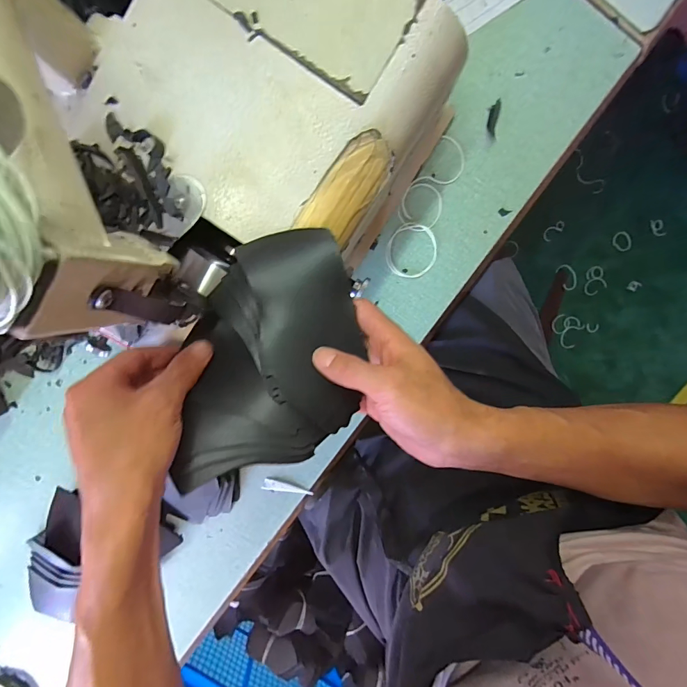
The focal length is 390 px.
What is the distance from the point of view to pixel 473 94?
0.427 m

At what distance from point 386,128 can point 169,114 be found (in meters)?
0.162

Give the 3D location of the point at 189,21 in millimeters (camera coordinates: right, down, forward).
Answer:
(-111, -233, 282)

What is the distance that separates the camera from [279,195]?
29.5 centimetres

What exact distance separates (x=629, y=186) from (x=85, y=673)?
69.34 inches

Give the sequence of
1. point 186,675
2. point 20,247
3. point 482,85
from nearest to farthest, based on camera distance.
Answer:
1. point 20,247
2. point 482,85
3. point 186,675

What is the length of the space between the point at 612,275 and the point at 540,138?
1180 mm

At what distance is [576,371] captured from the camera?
1402 mm

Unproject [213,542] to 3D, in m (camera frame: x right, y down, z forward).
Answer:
(-0.162, 0.249, 0.487)

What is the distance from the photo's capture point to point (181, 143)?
292mm

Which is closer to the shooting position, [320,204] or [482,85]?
[320,204]

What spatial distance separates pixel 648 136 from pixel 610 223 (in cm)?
29.2

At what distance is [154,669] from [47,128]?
12.36 inches

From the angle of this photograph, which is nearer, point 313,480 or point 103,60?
point 103,60

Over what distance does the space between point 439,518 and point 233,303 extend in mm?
275

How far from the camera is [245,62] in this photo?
28.5 cm

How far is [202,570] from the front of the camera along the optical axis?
491 millimetres

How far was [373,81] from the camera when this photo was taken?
28.7 centimetres

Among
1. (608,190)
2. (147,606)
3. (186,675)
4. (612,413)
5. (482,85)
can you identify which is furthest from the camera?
(608,190)

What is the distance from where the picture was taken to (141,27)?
0.932 feet

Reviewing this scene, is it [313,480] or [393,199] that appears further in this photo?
[313,480]

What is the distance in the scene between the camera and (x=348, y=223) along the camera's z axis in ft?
1.018

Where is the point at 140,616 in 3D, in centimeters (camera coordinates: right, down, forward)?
(-12.4, 16.8, 23.9)
